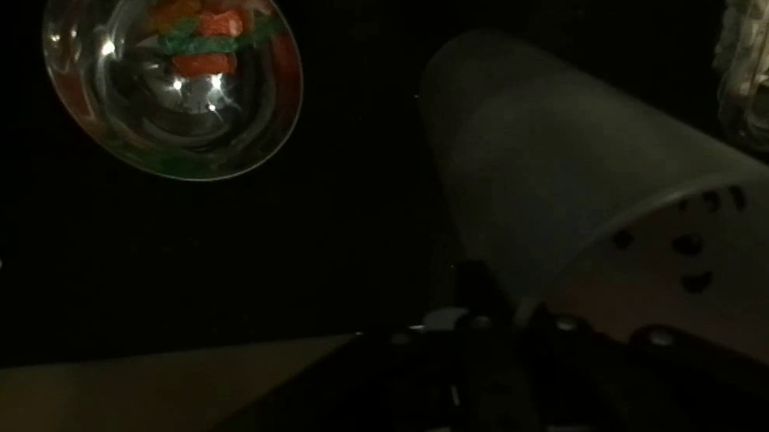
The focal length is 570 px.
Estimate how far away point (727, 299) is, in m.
0.182
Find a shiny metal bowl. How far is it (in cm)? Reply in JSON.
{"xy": [114, 109], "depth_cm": 29.1}
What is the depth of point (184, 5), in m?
0.301
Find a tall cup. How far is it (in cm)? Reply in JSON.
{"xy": [574, 148], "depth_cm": 14.5}
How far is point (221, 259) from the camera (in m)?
0.429
